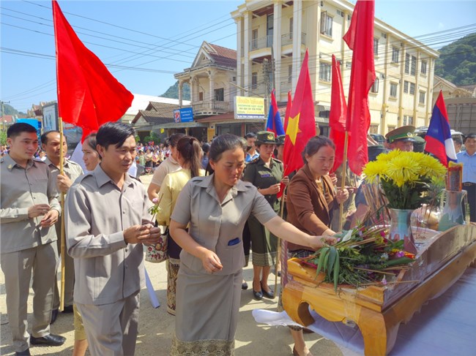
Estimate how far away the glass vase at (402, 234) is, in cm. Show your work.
Edges: (401, 209), (405, 251)
True size ≈ 20.9 cm
Size in pixels = √((405 - 401)² + (251 - 209)²) = 42 px
Focal length ≈ 310 px
Distance from the camera = focal length · true size / size in pixels = 310 · 20.9 / 42 = 154.3 cm
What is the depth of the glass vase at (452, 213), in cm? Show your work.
Edges: (447, 190), (444, 231)
True size ≈ 25.1 cm
Size in pixels = √((447 - 444)² + (231 - 190)²) = 41 px
Distance from the camera = focal length · true size / size in pixels = 310 · 25.1 / 41 = 189.8 cm
